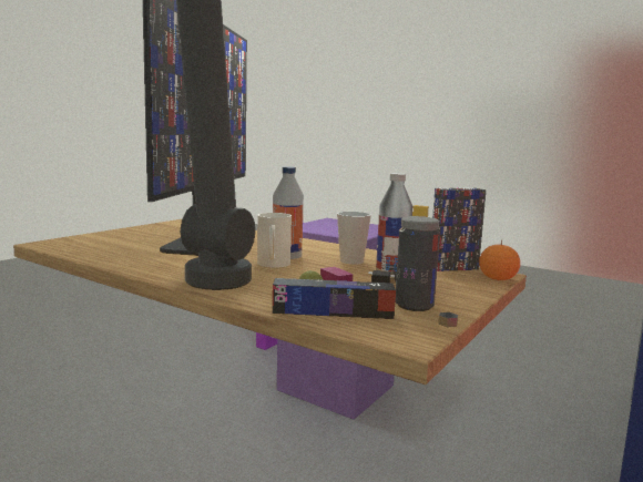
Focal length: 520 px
With pixel (186,244) as zero, what's the depth of the cup @ (353,236)?
A. 10cm
B. 18cm
C. 5cm
Answer:
B. 18cm
which one closer to camera, the bottle @ (291,206) or the box @ (334,298)?
A. the bottle
B. the box
Answer:
B. the box
The bottle @ (291,206) and the box @ (334,298): distance?
A. 37cm
B. 20cm
C. 6cm
D. 11cm
Answer:
A. 37cm
depth of pixel (208,258)
A. 190cm
B. 90cm
Answer:
B. 90cm
depth from camera for pixel (90,441)
A. 137cm
B. 201cm
C. 294cm
Answer:
B. 201cm
